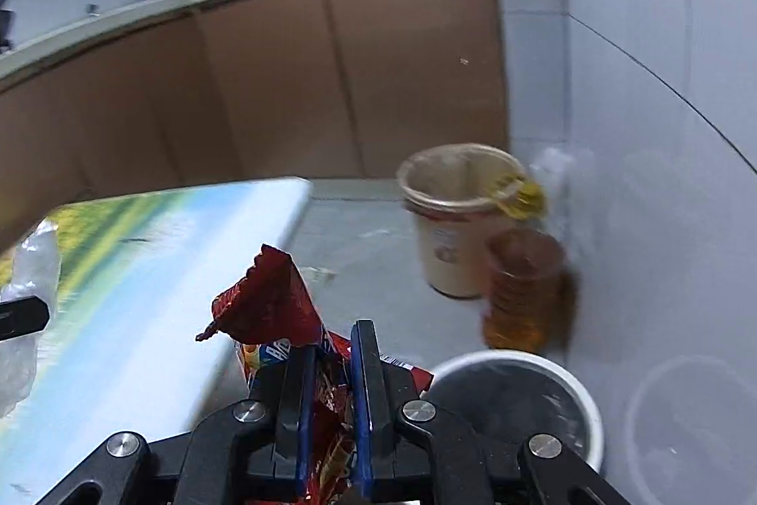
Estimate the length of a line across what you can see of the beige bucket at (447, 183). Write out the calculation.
Real span ≈ 35.6 cm
Opposite edges: (439, 291), (466, 144)
Apparent span = √((466 - 439)² + (291 - 144)²) = 149 px
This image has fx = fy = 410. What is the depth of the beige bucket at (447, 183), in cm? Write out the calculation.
Depth = focal length × real span / apparent span = 410 × 35.6 / 149 = 98.0 cm
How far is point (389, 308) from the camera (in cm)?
94.2
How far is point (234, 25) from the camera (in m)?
1.132
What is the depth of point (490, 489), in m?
0.052
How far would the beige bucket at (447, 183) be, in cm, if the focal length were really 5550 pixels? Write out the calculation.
Depth = focal length × real span / apparent span = 5550 × 35.6 / 149 = 1326.0 cm
